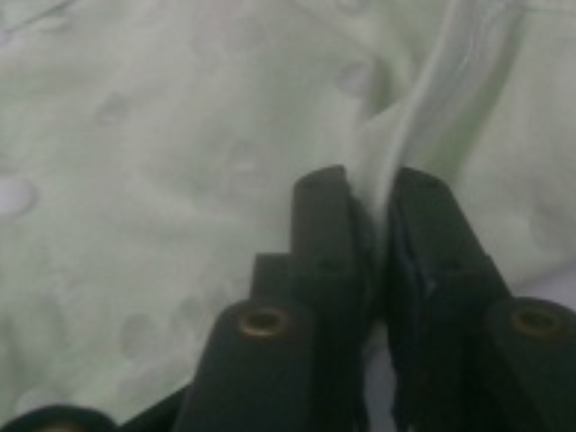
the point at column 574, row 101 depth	93mm
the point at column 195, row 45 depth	121mm
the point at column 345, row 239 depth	82mm
